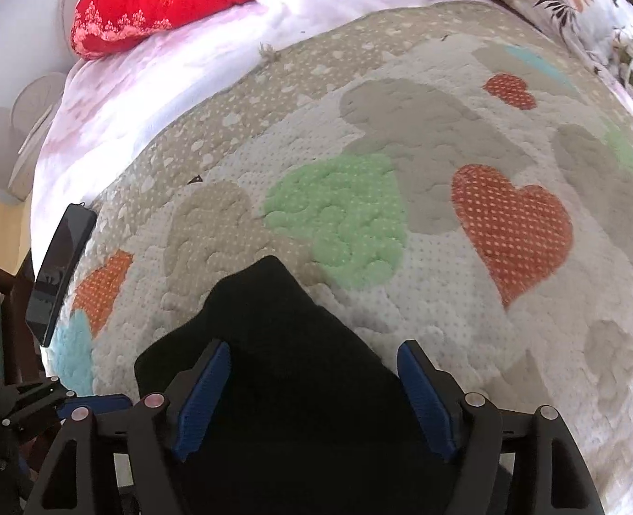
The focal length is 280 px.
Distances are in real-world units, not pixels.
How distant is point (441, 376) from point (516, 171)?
153mm

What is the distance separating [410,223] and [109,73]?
72.8 centimetres

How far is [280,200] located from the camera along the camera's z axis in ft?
0.592

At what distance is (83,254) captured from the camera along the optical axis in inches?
8.55

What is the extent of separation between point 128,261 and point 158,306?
0.058 metres

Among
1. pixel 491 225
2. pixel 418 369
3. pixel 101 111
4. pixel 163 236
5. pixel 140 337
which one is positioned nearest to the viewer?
pixel 418 369

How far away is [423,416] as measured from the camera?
0.267ft

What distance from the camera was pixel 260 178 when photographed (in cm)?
19.1

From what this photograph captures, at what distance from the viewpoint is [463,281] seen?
0.457 feet

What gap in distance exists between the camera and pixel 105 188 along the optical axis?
242 mm

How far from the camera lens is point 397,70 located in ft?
0.663

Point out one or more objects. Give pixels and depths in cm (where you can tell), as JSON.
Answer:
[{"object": "black phone", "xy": [60, 274]}, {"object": "pants", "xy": [286, 320], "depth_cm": 13.0}]

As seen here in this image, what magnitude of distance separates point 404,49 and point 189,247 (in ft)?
0.855

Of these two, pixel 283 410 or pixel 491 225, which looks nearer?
pixel 283 410

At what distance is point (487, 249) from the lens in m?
0.142

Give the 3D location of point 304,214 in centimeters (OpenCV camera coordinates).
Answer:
(-0.8, -2.7, 17.3)

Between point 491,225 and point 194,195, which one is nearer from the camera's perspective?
point 491,225

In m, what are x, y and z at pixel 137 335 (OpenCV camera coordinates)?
(-0.132, 0.056, 0.171)
